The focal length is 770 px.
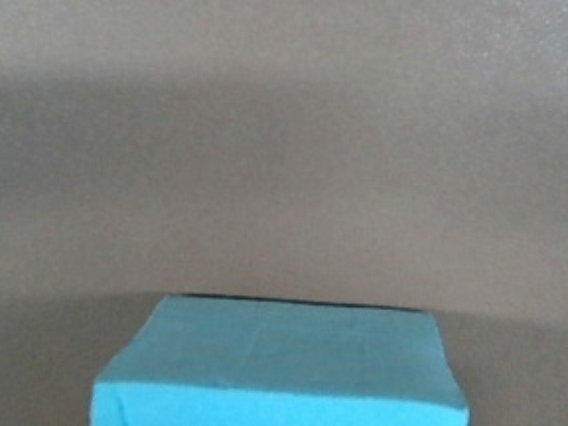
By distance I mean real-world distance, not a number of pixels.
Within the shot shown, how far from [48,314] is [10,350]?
0.01m

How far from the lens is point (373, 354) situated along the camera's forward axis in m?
0.15

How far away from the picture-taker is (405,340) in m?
0.16

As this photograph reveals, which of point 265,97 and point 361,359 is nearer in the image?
point 361,359

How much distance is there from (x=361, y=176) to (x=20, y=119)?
79 millimetres

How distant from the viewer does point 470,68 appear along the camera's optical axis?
0.17m

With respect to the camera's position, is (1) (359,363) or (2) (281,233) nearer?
(1) (359,363)

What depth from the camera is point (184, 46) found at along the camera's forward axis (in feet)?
0.56

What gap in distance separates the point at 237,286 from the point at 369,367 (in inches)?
2.03

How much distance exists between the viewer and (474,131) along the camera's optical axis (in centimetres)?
17.1

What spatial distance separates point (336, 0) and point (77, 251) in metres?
0.08

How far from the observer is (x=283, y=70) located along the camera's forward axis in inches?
6.77

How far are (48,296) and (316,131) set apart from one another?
0.243ft

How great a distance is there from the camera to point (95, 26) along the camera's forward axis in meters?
0.17

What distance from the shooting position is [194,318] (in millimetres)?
162

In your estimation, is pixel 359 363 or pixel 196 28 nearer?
pixel 359 363

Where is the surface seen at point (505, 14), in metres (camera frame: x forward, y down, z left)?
(0.166, -0.045, -0.050)

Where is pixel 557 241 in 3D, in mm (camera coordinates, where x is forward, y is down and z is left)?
(175, 7, -64)

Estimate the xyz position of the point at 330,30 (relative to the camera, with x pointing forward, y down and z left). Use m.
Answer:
(0.169, -0.041, -0.011)

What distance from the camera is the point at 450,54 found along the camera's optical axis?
168mm

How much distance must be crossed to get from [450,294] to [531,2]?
0.07m
